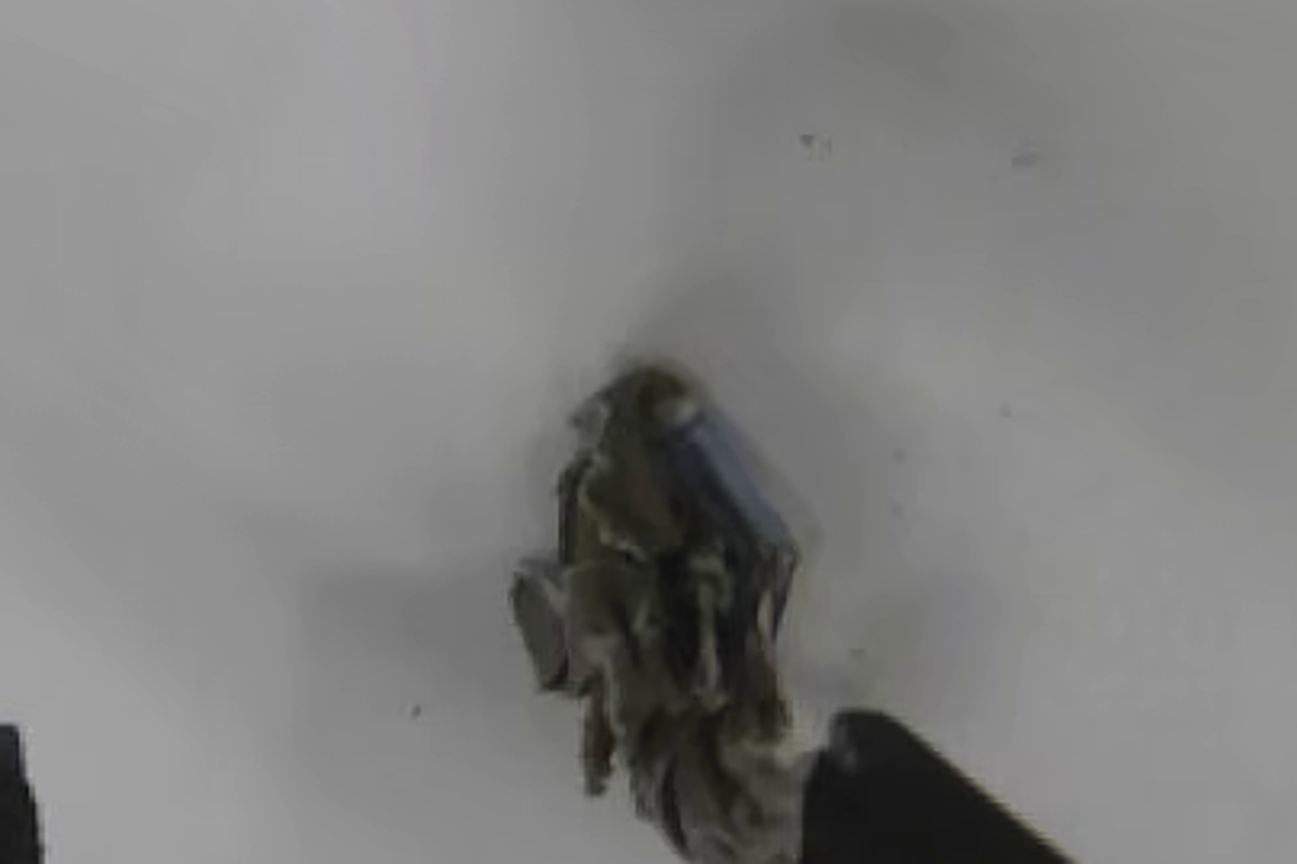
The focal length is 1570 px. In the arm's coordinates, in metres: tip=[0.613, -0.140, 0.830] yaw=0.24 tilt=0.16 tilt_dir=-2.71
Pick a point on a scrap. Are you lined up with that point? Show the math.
Scrap: pixel (672, 624)
Spot straight below the gripper: (468, 514)
Error right in the image ≈ 0.020 m
Error up in the image ≈ -0.002 m
Image right, in the arm's axes = (cos(yaw), sin(yaw)) = (cos(0.24), sin(0.24)) = (0.971, 0.238)
Image up, in the arm's axes = (-sin(yaw), cos(yaw)) = (-0.238, 0.971)
Move = error right × image right + error up × image up = 0.020 × (0.971, 0.238) + (-0.002) × (-0.238, 0.971) = (0.020, 0.003) m
New position = tip + move = (0.613, -0.140) + (0.020, 0.003) = (0.633, -0.137) m
Distance to move = √(0.020² + 0.003²) = 0.02022 m
Lined up (within 0.02 m)? 0.02022 ≥ 0.02, so no
